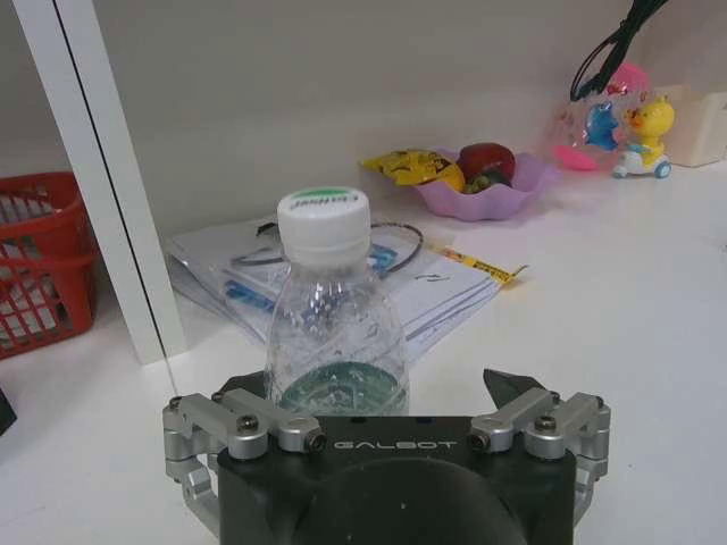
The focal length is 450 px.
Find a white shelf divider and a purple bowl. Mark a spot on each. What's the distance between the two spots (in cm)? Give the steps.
White shelf divider: at (103, 183), depth ≈ 29.0 cm
Purple bowl: at (483, 187), depth ≈ 57.1 cm
Gap in the image plane ≈ 33.3 cm
Depth gap = 57.1 - 29.0 = 28.1 cm
Distance = sqrt(gap in the image plane^2 + depth gap^2) = sqrt(33.3^2 + 28.1^2) = 43.6 cm
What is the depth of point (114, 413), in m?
0.311
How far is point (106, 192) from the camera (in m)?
0.293
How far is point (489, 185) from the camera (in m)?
0.570
